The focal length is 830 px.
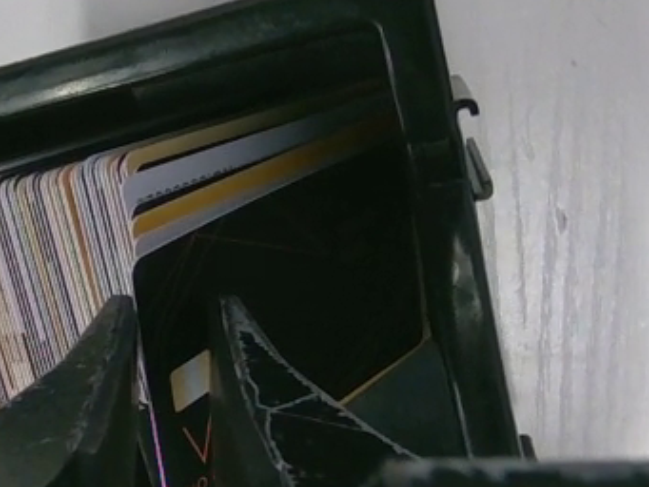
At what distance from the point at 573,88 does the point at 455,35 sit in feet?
0.10

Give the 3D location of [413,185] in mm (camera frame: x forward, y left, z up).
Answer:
(155, -16, 11)

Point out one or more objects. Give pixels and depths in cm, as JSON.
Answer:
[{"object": "black tray", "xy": [139, 73], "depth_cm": 14.8}, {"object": "black card", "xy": [294, 253], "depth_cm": 15.5}]

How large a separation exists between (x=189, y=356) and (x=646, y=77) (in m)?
0.13

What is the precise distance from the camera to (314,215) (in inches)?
6.10

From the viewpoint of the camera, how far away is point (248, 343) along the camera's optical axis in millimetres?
117

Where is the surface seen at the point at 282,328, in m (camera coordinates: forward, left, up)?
(0.156, 0.008, -0.016)

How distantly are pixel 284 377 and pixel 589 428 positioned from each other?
0.16 metres

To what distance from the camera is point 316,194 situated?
154 mm

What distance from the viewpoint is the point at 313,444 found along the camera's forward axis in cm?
8.2

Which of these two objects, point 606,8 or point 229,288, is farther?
point 606,8

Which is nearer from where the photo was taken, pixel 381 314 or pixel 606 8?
pixel 381 314

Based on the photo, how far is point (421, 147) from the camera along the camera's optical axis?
0.500ft

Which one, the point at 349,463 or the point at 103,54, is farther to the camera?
the point at 103,54

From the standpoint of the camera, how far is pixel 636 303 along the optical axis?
228 millimetres

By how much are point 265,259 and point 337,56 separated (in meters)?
0.04

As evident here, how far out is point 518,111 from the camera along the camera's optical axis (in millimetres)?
217

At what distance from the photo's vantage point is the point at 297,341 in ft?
0.52
